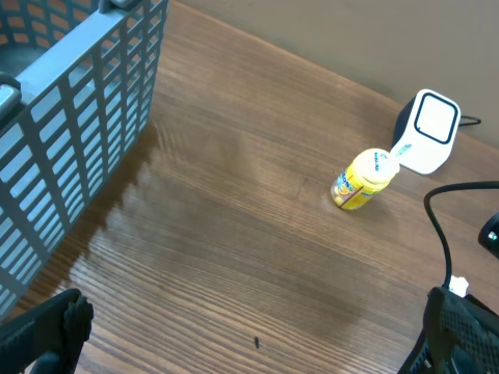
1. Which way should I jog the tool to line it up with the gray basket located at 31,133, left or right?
left
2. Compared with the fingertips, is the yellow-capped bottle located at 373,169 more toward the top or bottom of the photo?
top
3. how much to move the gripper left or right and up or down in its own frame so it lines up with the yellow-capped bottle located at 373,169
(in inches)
right: 6.2 in, down: 4.2 in
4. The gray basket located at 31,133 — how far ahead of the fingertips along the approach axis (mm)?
about 139 mm
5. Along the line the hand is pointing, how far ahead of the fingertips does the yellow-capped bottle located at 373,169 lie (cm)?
about 34.7 cm
